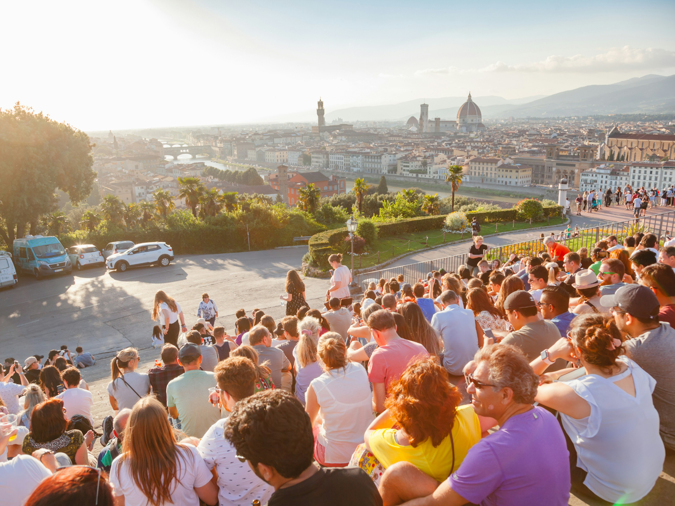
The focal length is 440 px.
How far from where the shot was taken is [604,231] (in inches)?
557

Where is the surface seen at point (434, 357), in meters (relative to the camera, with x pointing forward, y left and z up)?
(2.60, -0.57, -0.62)

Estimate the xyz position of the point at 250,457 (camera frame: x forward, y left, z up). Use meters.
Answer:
(2.04, 0.40, -0.94)

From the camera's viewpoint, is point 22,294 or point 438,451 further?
point 22,294

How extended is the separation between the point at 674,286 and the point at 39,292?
65.9 ft

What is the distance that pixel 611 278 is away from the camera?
5.76 metres

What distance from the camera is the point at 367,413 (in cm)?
345

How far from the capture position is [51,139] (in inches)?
842

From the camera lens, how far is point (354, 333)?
5539 mm

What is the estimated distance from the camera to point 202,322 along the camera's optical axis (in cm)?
806

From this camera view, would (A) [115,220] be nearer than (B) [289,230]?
No

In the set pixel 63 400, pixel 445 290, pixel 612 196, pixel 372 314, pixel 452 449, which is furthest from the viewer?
pixel 612 196

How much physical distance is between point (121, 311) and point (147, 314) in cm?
112

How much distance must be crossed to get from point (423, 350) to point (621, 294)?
1.63 meters

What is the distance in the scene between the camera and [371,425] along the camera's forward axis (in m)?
2.79

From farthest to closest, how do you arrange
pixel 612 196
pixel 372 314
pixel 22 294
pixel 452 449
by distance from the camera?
pixel 612 196
pixel 22 294
pixel 372 314
pixel 452 449

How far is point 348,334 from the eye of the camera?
6.27 m

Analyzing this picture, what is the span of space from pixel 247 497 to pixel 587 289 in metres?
4.23

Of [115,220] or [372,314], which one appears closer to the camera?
[372,314]

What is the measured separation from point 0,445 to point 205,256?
2160 cm

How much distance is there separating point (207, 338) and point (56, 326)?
9.73 meters

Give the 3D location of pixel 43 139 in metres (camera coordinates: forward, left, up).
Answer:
(20.89, 13.89, 5.35)

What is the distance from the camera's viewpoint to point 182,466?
9.12ft
